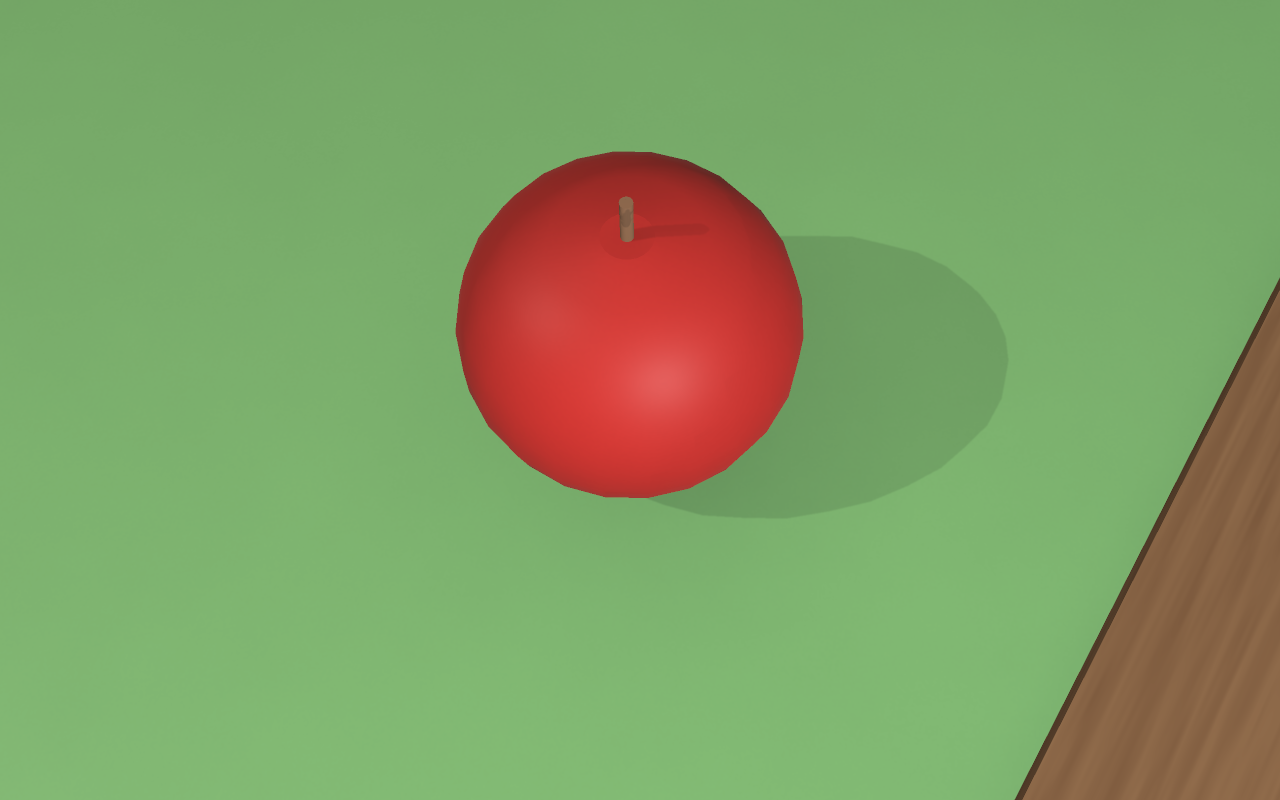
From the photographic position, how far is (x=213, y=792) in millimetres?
240

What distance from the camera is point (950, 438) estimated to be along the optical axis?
272mm

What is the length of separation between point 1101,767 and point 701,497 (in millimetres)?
95

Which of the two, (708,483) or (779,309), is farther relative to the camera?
(708,483)

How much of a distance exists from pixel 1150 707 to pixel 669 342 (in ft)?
0.39

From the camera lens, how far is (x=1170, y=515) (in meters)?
0.26

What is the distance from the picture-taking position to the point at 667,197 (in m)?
0.23

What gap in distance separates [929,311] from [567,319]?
0.349 feet

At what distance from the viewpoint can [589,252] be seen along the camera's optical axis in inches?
8.63

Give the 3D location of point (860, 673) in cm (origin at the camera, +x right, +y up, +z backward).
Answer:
(4.5, -5.5, -24.9)

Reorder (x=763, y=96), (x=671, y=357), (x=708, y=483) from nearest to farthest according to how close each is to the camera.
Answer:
(x=671, y=357)
(x=708, y=483)
(x=763, y=96)

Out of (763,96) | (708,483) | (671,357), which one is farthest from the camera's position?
(763,96)

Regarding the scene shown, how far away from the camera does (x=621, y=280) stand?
0.711ft

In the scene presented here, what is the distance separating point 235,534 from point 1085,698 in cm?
17.7

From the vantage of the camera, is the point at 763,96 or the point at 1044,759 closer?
the point at 1044,759

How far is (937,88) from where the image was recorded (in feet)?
1.04

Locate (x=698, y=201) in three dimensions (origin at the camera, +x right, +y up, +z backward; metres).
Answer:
(0.011, 0.037, -0.227)

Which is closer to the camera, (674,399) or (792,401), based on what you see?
(674,399)

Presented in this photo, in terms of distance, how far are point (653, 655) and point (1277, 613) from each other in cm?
12.5

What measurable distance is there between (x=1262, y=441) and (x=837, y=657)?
0.338 feet

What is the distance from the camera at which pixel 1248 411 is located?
0.27m

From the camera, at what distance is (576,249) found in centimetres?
22.0

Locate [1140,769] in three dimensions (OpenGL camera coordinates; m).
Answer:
(0.094, -0.070, -0.232)
